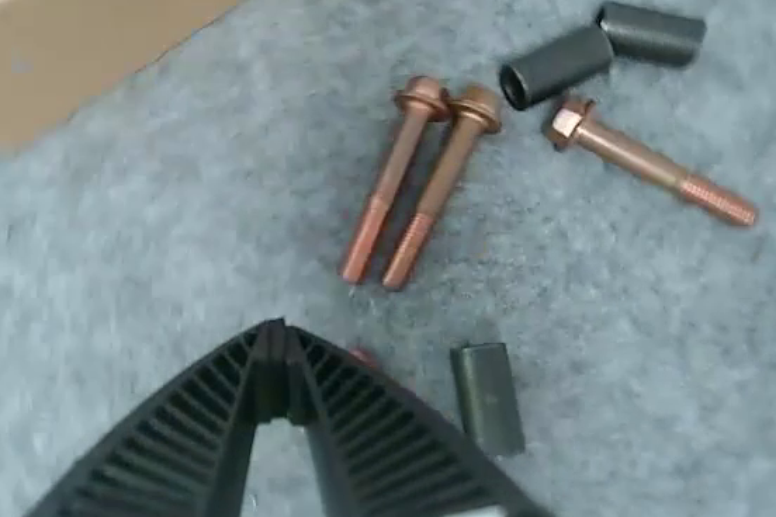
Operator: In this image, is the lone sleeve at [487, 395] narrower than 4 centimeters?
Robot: yep
